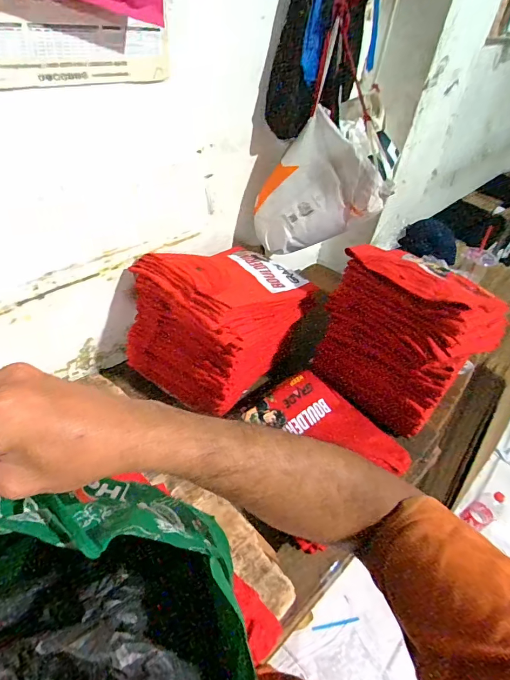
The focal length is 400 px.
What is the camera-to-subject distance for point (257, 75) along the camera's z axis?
811 millimetres

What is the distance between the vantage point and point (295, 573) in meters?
0.63

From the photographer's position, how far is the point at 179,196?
823 mm

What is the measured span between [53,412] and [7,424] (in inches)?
0.88

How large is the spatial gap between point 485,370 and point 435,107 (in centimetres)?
72.8

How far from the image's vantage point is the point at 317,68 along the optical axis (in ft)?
2.58

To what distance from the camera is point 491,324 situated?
867mm

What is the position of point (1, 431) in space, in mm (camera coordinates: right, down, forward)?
(-129, 47, 205)

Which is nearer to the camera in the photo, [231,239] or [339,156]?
[339,156]

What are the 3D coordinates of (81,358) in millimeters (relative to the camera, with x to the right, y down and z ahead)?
(-378, 39, 872)

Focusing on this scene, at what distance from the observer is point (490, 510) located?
1400 millimetres

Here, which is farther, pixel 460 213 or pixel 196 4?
pixel 460 213

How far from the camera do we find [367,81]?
3.145 feet

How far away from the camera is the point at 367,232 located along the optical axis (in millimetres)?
1242

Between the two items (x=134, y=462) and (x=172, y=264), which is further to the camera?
(x=172, y=264)

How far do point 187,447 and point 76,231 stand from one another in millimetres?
580

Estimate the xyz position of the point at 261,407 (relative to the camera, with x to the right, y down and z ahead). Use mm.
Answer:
(14, 135, 807)

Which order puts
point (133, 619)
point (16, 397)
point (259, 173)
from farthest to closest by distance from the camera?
1. point (259, 173)
2. point (133, 619)
3. point (16, 397)

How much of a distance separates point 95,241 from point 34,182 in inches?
5.53

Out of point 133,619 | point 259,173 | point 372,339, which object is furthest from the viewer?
point 259,173

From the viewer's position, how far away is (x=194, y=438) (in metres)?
0.27

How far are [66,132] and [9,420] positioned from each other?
57.7 centimetres

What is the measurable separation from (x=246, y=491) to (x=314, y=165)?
73.9 cm
